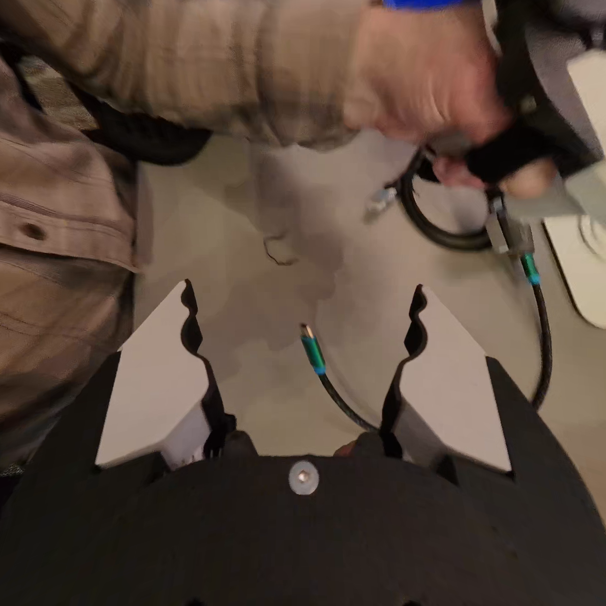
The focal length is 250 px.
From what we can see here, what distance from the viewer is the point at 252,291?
274 millimetres

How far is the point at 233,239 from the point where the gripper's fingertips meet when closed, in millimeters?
167

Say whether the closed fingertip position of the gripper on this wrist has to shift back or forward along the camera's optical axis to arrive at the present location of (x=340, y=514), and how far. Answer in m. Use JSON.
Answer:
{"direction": "back", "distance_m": 0.108}

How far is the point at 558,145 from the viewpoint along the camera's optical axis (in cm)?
11.0

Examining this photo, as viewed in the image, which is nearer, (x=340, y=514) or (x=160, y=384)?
(x=340, y=514)

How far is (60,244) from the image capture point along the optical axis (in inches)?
7.11

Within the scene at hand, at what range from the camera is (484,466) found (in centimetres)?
5.6

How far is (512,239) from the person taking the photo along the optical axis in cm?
25.3

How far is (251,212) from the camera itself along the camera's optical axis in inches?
11.76

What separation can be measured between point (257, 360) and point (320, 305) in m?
0.087

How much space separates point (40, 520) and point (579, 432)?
1.339 ft

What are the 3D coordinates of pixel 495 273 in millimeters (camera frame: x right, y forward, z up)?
(230, 304, 36)

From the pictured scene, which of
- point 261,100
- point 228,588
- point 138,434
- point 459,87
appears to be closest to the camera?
point 228,588

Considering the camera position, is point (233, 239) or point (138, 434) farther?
point (233, 239)

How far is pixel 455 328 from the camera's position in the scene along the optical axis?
0.095 meters

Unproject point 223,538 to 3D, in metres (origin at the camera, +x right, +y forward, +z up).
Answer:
(-0.013, 0.042, -0.039)

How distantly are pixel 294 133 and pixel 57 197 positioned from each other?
7.52 inches

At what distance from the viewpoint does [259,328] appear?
0.866 feet

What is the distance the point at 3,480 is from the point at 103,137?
0.369 meters

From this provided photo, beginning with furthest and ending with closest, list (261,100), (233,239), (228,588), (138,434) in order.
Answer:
(233,239)
(261,100)
(138,434)
(228,588)

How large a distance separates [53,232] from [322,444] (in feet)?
0.898

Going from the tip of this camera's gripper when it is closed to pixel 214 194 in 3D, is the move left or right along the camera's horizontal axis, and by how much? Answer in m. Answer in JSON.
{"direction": "left", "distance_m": 0.105}

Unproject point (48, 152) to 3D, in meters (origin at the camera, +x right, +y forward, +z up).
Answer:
(-0.187, 0.187, 0.111)

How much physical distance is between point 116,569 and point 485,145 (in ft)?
0.642

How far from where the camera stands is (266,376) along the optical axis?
25.2 centimetres

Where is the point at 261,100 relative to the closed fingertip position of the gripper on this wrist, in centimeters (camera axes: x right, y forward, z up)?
(-3.4, 5.5, 15.0)
